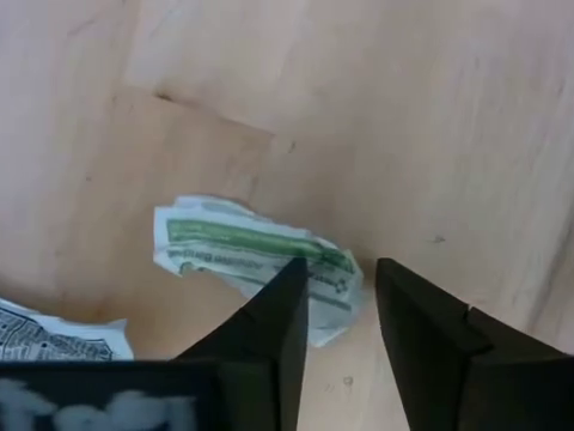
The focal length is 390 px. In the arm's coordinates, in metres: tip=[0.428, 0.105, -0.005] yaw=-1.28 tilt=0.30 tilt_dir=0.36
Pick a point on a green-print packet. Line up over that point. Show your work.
Green-print packet: pixel (250, 254)
Spot straight below the gripper: (350, 279)
Error right in the picture ≈ -0.027 m
Error up in the picture ≈ 0.007 m
Picture right, in the arm's axes = (cos(yaw), sin(yaw)) = (cos(-1.28), sin(-1.28)) = (0.287, -0.958)
Picture up, in the arm's axes = (-sin(yaw), cos(yaw)) = (0.958, 0.287)
Move = error right · picture right + error up · picture up = -0.027 · (0.287, -0.958) + 0.007 · (0.958, 0.287) = (-0.001, 0.028) m
New position = tip + move = (0.428, 0.105) + (-0.001, 0.028) = (0.427, 0.133) m
Length of the move = √((-0.001)² + 0.028²) = 0.028 m
Lined up before moving (within 0.02 m)? 0.028 ≥ 0.02, so no
